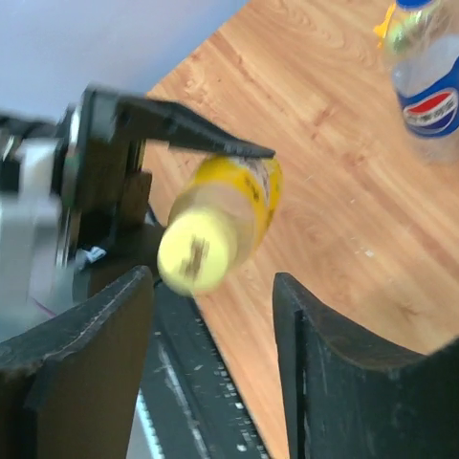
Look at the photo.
The yellow cap @ (199, 243) is placed, relative to the blue label @ (432, 109), to the left in this shot.
the blue label @ (432, 109) is the destination; in depth from the camera, the yellow bottle @ (224, 207) goes farther
Pushing the blue label @ (432, 109) to the yellow cap @ (199, 243) moves it, in depth from the camera, closer
